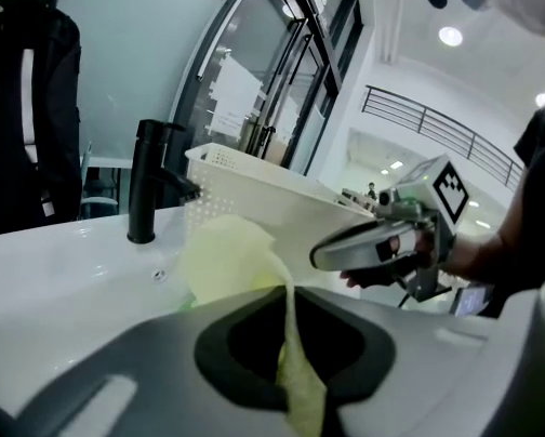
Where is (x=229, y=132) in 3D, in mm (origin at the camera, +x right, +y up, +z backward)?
(-364, 706, -1228)

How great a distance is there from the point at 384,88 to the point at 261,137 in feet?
13.34

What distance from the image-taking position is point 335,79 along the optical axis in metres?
2.05

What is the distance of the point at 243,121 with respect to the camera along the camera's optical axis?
50.46 inches

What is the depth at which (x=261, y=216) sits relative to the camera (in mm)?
241

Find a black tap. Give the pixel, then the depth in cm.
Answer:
(146, 183), 18.8 cm

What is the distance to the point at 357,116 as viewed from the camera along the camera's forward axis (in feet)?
10.44

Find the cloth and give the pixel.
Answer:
(221, 253)

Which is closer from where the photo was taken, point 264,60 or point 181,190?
point 181,190

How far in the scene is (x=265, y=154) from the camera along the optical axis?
1665mm

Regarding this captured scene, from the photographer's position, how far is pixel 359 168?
470.8 centimetres

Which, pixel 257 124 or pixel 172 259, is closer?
pixel 172 259

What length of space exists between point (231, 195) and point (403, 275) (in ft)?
0.76

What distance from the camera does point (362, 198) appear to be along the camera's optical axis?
184.0cm

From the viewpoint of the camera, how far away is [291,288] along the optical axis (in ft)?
0.34

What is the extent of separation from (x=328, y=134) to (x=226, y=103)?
7.559 feet

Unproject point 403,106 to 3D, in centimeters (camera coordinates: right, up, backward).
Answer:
(325.5, 277.1, -277.1)

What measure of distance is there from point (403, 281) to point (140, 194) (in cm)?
34.5

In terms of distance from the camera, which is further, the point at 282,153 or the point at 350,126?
the point at 350,126
